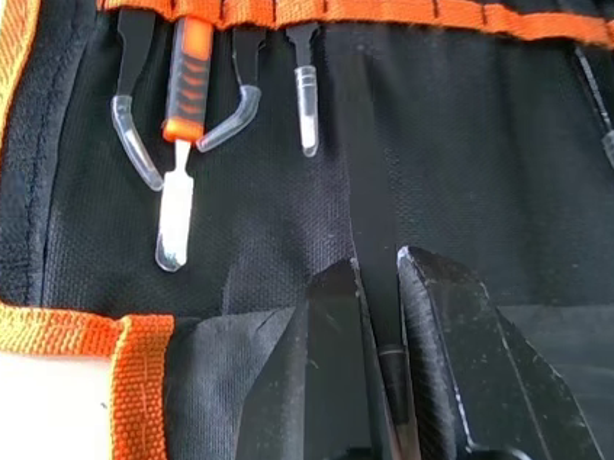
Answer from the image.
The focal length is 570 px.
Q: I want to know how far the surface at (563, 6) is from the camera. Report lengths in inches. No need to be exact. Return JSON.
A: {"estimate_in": 7}
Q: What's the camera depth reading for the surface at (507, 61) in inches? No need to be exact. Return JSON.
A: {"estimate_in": 7}
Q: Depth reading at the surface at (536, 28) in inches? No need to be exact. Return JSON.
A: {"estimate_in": 7}
